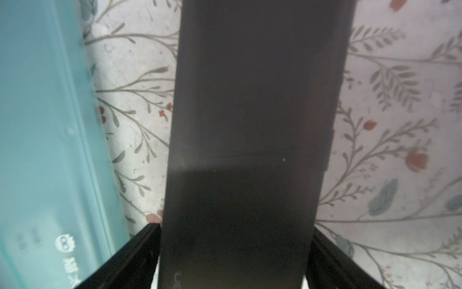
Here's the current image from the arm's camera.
(1) Relative to the gripper's current aim, how far over and up or down is the blue case located at (63, 226)? Reply in plain English.
Solution: 0.09 m to the left and 0.01 m up to line up with the blue case located at (63, 226).
